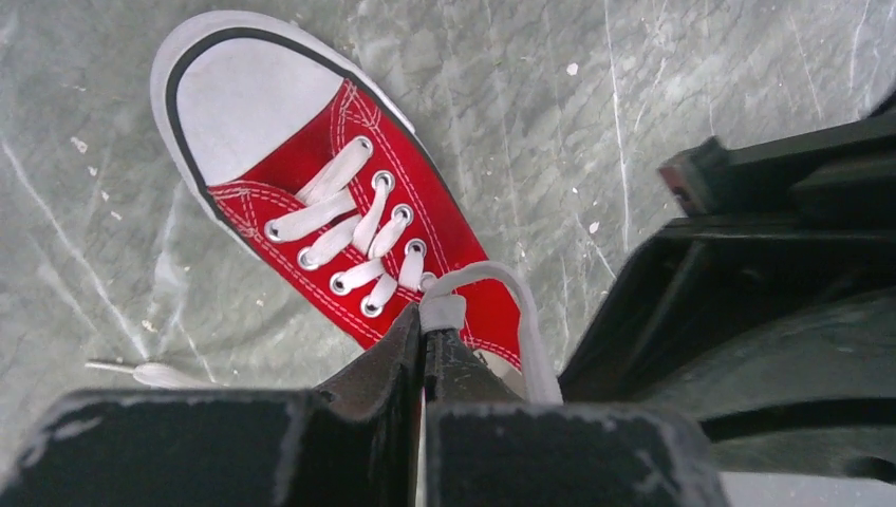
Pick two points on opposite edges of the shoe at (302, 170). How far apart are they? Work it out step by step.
True span ~ 8.5 cm
Opposite edges: (232, 235), (384, 94)
Span in the image = sqrt((384 - 232)**2 + (235 - 94)**2) = 207 px
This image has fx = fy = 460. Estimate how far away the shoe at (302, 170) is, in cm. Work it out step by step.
Depth = focal length * true span / span in the image = 460 * 8.5 / 207 = 18.9 cm
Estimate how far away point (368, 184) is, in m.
0.186
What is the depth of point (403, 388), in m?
0.083
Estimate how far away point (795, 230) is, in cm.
9.7
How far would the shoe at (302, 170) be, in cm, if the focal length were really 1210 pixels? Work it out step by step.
Depth = focal length * true span / span in the image = 1210 * 8.5 / 207 = 49.7 cm
